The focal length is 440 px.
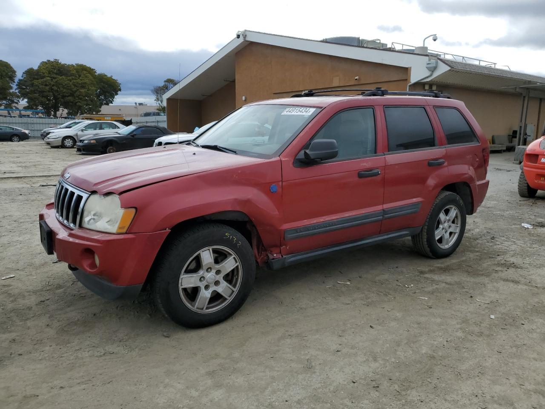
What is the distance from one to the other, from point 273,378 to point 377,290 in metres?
1.77

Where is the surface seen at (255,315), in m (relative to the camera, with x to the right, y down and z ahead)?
(-0.14, 0.93, 3.74)

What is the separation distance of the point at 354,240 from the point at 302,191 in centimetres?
87

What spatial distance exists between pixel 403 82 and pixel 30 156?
1500cm

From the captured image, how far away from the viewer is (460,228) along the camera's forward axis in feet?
17.4

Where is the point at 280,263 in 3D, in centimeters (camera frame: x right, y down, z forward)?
(7, 51, 382)

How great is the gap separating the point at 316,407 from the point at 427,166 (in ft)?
10.0

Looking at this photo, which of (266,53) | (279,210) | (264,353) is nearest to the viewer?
(264,353)

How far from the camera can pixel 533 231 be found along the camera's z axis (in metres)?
6.48

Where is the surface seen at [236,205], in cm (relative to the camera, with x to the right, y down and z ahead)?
(-28, 1, 346)

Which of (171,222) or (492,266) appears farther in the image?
(492,266)

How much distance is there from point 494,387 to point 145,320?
8.42 feet

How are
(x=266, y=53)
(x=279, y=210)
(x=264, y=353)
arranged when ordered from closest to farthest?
(x=264, y=353)
(x=279, y=210)
(x=266, y=53)

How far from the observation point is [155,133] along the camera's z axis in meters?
18.1

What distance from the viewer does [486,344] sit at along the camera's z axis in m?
3.28

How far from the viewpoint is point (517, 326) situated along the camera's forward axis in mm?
3566

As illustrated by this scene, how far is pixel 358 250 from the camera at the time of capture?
18.3ft

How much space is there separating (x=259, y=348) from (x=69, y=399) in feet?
4.10

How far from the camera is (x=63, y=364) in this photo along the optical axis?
299cm

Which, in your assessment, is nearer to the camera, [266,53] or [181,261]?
[181,261]

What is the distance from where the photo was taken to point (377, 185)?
435 cm

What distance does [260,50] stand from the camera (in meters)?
21.4
